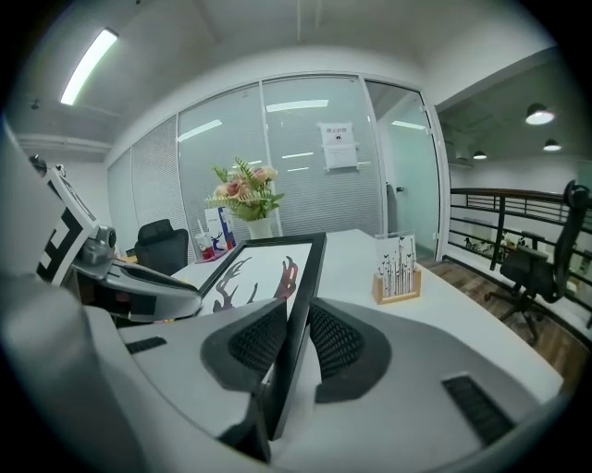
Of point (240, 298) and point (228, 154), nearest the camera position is point (240, 298).
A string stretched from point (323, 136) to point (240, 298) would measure 153.8 cm.
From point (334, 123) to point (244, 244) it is 155.9 cm.
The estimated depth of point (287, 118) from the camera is 118.7 cm.
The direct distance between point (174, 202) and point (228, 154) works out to 91.6 cm.
